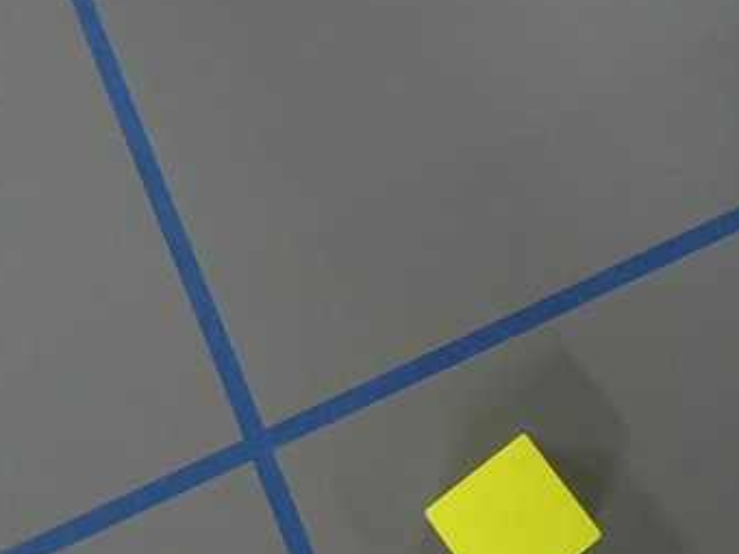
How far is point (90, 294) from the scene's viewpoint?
48.7cm

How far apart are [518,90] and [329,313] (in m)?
0.141

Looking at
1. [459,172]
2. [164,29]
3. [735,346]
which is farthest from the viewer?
[164,29]

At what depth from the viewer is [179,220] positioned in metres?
0.489

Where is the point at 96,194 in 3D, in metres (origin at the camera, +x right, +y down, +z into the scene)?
(-0.131, -0.040, 0.497)

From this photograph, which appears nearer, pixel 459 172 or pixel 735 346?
pixel 735 346

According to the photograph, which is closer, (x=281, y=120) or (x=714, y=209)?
(x=714, y=209)

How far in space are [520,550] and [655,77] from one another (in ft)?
0.758

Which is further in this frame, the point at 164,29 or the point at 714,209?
the point at 164,29

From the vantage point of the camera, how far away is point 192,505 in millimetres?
463

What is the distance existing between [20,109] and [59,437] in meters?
0.163

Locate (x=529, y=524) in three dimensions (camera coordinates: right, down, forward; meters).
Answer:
(0.062, 0.096, 0.397)

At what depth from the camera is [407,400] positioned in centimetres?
46.0

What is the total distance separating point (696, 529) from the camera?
1.425 ft

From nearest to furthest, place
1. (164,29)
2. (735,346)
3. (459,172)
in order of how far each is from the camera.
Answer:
(735,346) < (459,172) < (164,29)

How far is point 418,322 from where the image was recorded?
0.466 m

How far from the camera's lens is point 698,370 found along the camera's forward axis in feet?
1.465

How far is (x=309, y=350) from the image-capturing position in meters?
0.470

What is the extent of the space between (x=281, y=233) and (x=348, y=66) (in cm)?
9.0

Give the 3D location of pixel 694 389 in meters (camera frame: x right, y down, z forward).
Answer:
(0.145, 0.050, 0.445)

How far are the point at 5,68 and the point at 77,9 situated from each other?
0.046 m

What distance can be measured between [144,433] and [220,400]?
0.121ft

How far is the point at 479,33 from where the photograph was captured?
0.489 metres
